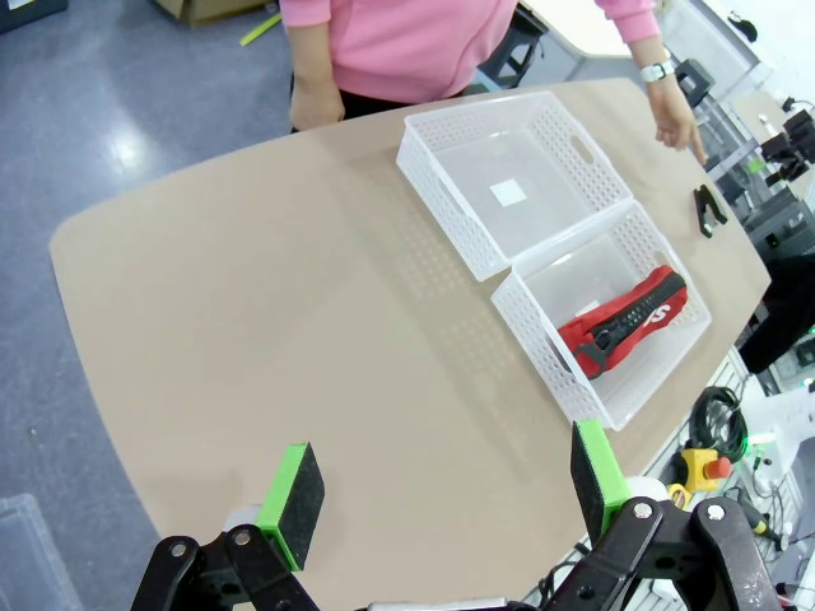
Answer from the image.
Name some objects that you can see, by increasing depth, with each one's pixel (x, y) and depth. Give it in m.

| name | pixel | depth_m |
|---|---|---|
| red and black pouch | [602, 336] | 0.477 |
| white plastic basket | [503, 178] | 0.631 |
| white plastic basket | [596, 261] | 0.634 |
| black clamp | [704, 200] | 0.806 |

